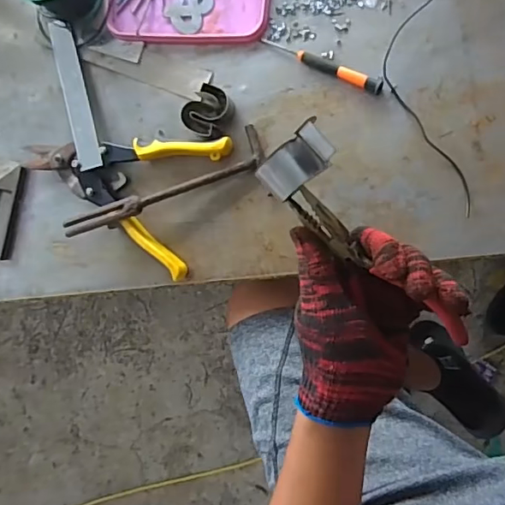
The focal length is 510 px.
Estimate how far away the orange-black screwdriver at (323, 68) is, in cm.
54.2
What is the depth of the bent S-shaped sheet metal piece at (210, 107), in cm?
54.9
